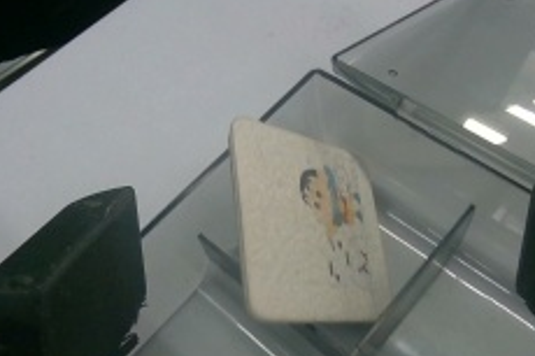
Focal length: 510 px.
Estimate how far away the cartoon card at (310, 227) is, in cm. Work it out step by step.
True span ≈ 5.4 cm
Opposite edges: (302, 139), (319, 320)
Span in the image = √((319 - 302)² + (320 - 139)²) = 182 px
Distance = focal length × true span / span in the image = 510 × 5.4 / 182 = 15.1 cm
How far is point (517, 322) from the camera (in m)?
0.156
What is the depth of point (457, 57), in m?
0.213
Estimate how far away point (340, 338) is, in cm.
14.5
